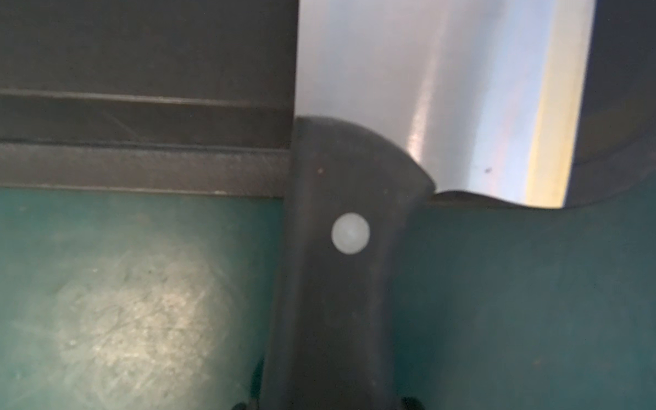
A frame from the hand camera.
Are the camera and pixel x=444, y=149 separated by more than 100 mm?
(a) No
(b) Yes
(a) No
What is the depth value of pixel x=429, y=297?
(a) 201 mm
(b) 98 mm
(b) 98 mm
Pixel x=444, y=89 is how far from the camera?
(a) 23 mm
(b) 54 mm
(c) 83 mm
(d) 35 mm
(c) 83 mm
camera to pixel x=205, y=70 distance pls
(a) 24 mm
(b) 13 mm
(c) 87 mm
(d) 46 mm
(c) 87 mm
What distance separates pixel x=358, y=39 from the camera?
(a) 136 mm
(b) 82 mm
(b) 82 mm
For this image, determine the depth of pixel x=267, y=314.
(a) 94 mm
(b) 47 mm
(a) 94 mm
Give me the range from the camera to pixel x=245, y=294.
(a) 93 mm
(b) 189 mm
(a) 93 mm
Q: distance between pixel x=444, y=149 and pixel x=358, y=39?
(a) 14 mm
(b) 29 mm
(b) 29 mm
